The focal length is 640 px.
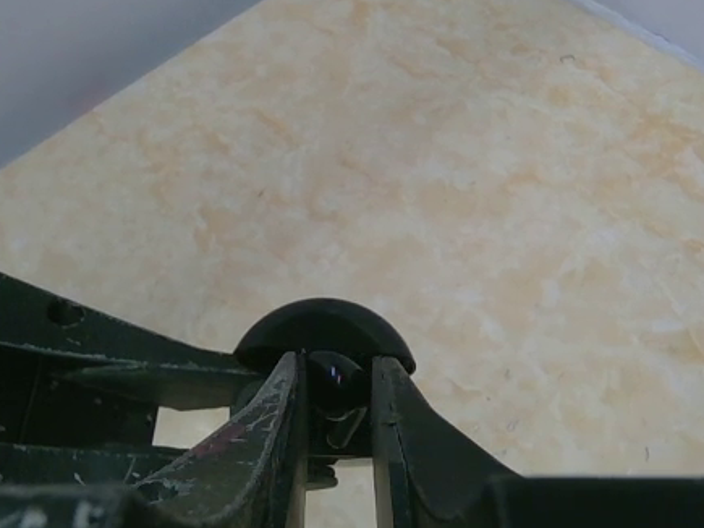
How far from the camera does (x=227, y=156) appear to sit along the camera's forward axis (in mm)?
596

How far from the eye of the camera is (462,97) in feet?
1.995

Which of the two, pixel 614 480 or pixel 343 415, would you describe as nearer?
pixel 614 480

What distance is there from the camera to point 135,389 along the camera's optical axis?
0.196 meters

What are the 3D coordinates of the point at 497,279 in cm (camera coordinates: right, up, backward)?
(11.6, -1.2, -50.2)

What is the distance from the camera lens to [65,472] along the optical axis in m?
0.160

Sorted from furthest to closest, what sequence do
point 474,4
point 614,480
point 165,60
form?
1. point 165,60
2. point 474,4
3. point 614,480

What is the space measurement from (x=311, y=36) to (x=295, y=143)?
0.486ft

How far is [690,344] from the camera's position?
0.459 meters

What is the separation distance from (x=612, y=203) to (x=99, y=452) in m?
0.475

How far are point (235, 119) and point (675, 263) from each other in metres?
0.414

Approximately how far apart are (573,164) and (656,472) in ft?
0.877

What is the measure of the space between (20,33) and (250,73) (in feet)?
0.718

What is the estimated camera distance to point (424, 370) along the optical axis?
1.535 feet

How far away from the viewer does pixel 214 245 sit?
21.39 inches

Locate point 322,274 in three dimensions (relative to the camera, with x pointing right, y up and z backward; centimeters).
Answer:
(-2.4, -0.9, -51.9)

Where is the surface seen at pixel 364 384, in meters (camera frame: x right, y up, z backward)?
(0.003, -0.028, -0.149)

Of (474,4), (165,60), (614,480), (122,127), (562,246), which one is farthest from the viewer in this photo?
(165,60)

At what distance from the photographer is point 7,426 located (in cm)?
17.9

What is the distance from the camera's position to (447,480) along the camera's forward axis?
77 mm

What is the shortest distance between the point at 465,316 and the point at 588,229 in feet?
0.432

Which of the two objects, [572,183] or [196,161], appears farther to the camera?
[196,161]

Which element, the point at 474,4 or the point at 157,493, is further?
the point at 474,4
